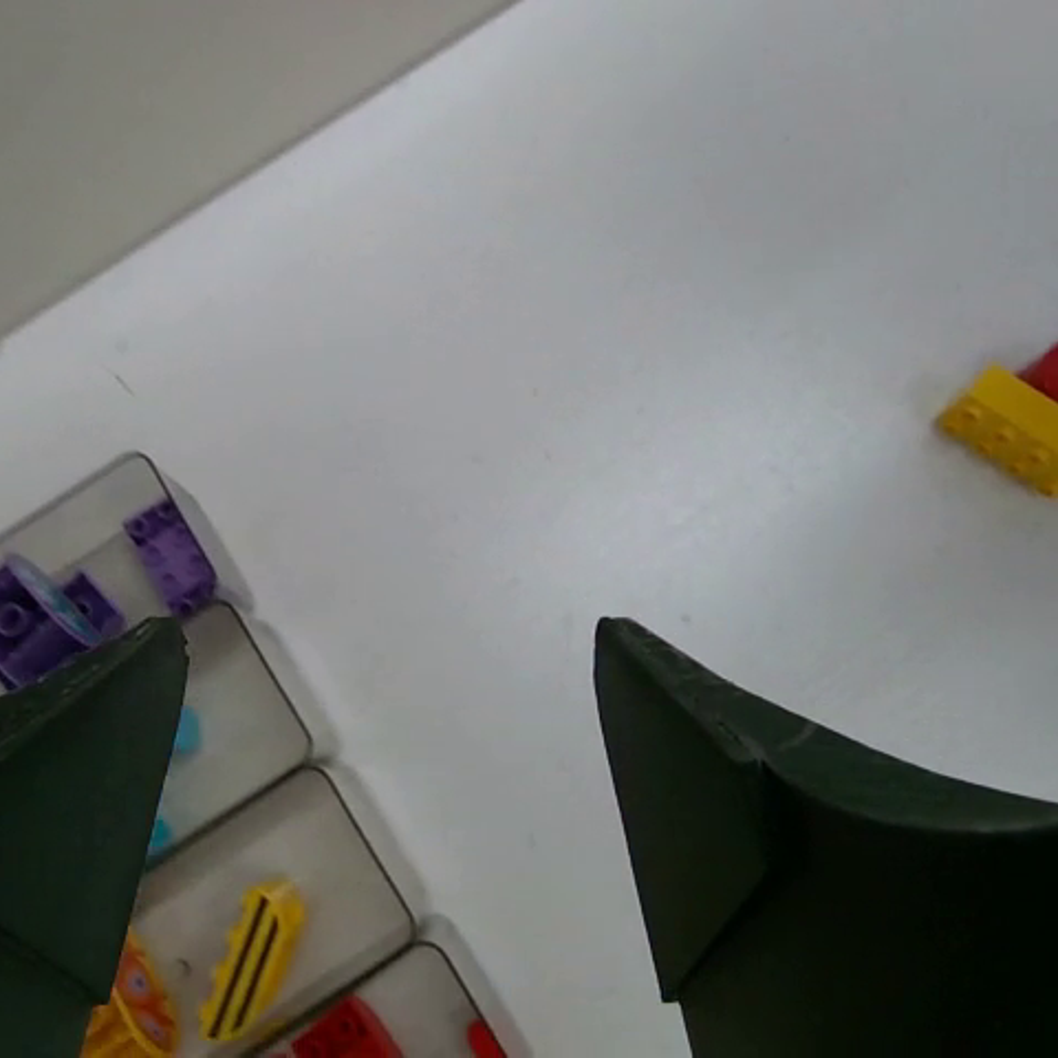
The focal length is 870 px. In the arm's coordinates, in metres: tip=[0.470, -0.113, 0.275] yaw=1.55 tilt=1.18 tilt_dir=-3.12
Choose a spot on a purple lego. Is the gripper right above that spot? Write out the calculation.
Purple lego: pixel (177, 563)
Where the gripper would land: (469, 735)
Gap right in the picture ≈ -0.134 m
Gap up in the picture ≈ 0.079 m
Picture right, in the arm's axes = (cos(yaw), sin(yaw)) = (cos(1.55), sin(1.55)) = (0.021, 1.000)
Picture up, in the arm's axes = (-sin(yaw), cos(yaw)) = (-1.000, 0.021)
Move = gap right × picture right + gap up × picture up = -0.134 × (0.021, 1.000) + 0.079 × (-1.000, 0.021) = (-0.082, -0.132) m
Target = tip + move = (0.470, -0.113) + (-0.082, -0.132) = (0.388, -0.245) m
Length of the move = √((-0.082)² + (-0.132)²) = 0.155 m
Lined up (within 0.02 m)? 0.155 ≥ 0.02, so no
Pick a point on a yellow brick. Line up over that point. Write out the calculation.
Yellow brick: pixel (1006, 419)
Where the gripper would land: (469, 735)
Gap right in the picture ≈ 0.240 m
Gap up in the picture ≈ 0.127 m
Picture right, in the arm's axes = (cos(yaw), sin(yaw)) = (cos(1.55), sin(1.55)) = (0.021, 1.000)
Picture up, in the arm's axes = (-sin(yaw), cos(yaw)) = (-1.000, 0.021)
Move = gap right × picture right + gap up × picture up = 0.240 × (0.021, 1.000) + 0.127 × (-1.000, 0.021) = (-0.122, 0.243) m
Target = tip + move = (0.470, -0.113) + (-0.122, 0.243) = (0.348, 0.130) m
Length of the move = √((-0.122)² + 0.243²) = 0.272 m
Lined up to begin with (within 0.02 m)? 0.272 ≥ 0.02, so no
